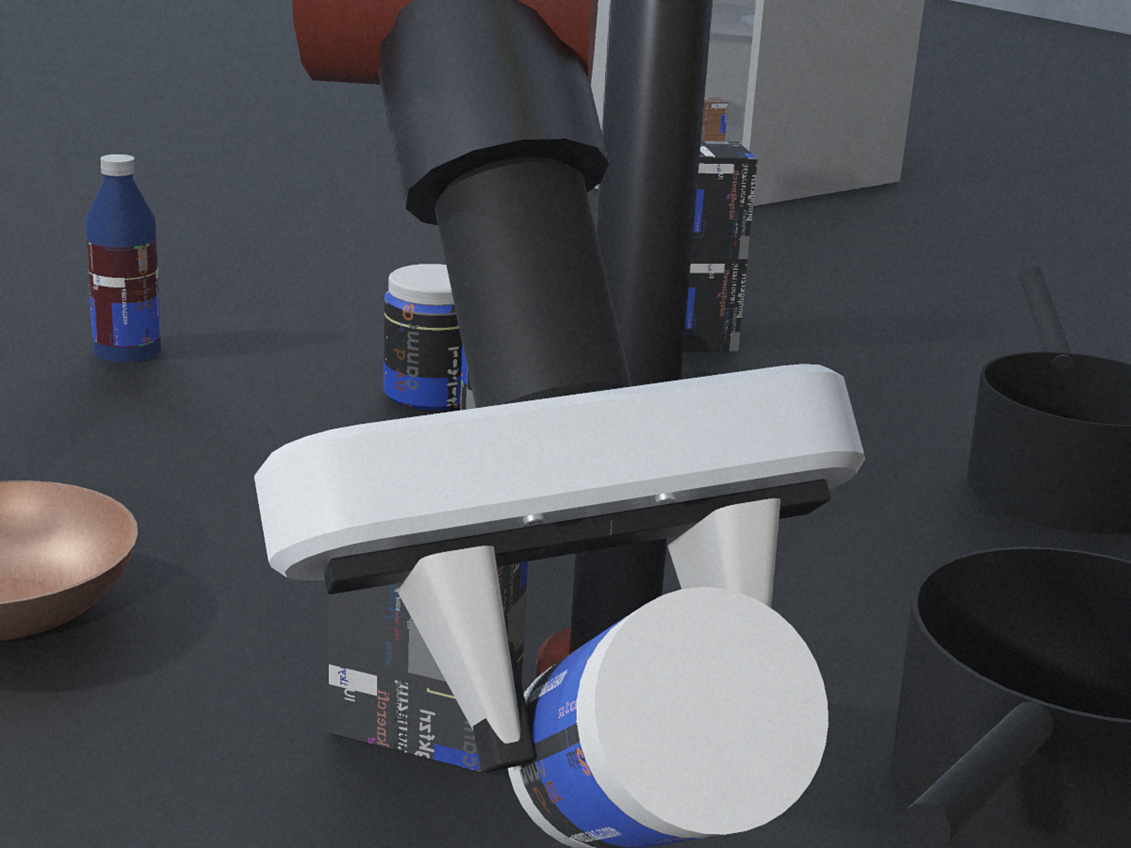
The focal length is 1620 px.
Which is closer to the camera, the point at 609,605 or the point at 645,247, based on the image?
the point at 645,247

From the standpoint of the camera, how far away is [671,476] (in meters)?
0.393

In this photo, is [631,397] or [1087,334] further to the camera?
[1087,334]

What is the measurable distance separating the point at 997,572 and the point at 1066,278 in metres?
1.057

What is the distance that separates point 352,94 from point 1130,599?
2.021 metres

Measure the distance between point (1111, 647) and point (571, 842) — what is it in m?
0.700

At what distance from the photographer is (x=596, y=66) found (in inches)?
86.28

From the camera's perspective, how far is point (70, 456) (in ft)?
4.366

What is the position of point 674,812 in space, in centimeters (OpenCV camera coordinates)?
(2.2, 7.9, 32.9)

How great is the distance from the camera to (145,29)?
128.29 inches

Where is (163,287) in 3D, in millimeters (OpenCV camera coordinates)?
(-434, -147, 1748)

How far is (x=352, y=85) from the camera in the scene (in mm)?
2843

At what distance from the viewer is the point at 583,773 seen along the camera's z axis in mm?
347

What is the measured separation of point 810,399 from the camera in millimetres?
409

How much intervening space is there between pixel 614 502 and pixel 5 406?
114.5cm

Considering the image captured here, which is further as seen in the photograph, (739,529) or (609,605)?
(609,605)

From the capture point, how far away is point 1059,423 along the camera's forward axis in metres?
1.273
